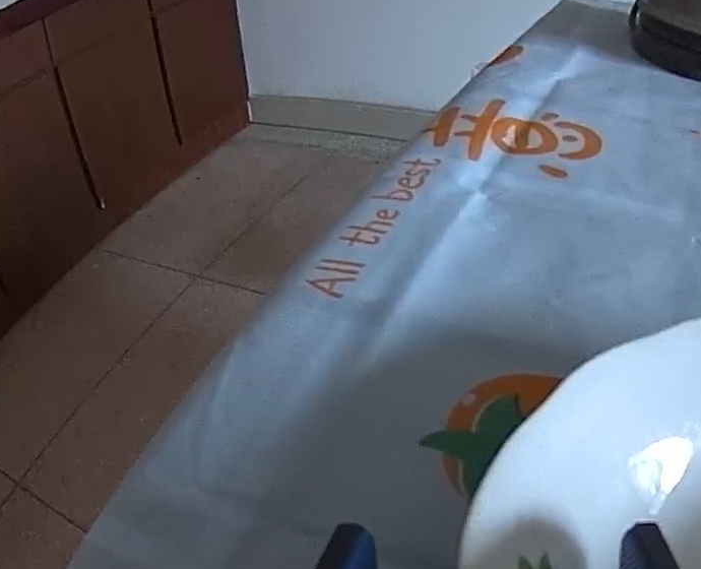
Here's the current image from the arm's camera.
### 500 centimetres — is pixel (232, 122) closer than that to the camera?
yes

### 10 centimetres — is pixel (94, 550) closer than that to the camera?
no

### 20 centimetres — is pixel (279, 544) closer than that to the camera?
yes

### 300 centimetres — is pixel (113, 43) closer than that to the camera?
yes

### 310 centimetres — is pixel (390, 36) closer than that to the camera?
yes

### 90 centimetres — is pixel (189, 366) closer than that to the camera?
no

